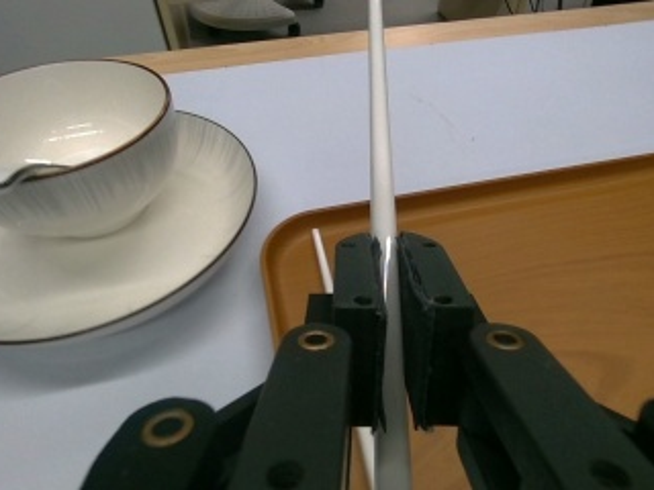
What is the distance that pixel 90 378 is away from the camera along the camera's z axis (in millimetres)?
202

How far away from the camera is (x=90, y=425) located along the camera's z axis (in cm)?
18.8

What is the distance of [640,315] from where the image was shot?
0.711ft

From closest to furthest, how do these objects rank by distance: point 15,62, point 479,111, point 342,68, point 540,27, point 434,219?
1. point 434,219
2. point 479,111
3. point 342,68
4. point 540,27
5. point 15,62

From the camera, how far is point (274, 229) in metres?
0.25

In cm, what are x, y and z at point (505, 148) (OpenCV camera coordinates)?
(12.9, -7.0, 31.6)

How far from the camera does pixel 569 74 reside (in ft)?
1.28

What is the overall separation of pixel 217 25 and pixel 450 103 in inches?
60.75

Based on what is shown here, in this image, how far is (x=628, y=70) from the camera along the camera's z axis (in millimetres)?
397

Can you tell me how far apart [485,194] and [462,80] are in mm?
160

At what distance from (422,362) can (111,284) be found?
0.20 m

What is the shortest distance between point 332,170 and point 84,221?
0.503ft

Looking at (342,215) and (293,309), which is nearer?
(293,309)

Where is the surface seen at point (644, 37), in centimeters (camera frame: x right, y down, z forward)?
(32.9, -21.5, 44.6)

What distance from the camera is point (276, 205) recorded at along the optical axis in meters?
0.28

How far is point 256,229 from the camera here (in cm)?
26.4

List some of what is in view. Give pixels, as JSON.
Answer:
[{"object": "thin white stick", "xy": [381, 184]}]

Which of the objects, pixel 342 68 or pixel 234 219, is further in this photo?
pixel 342 68
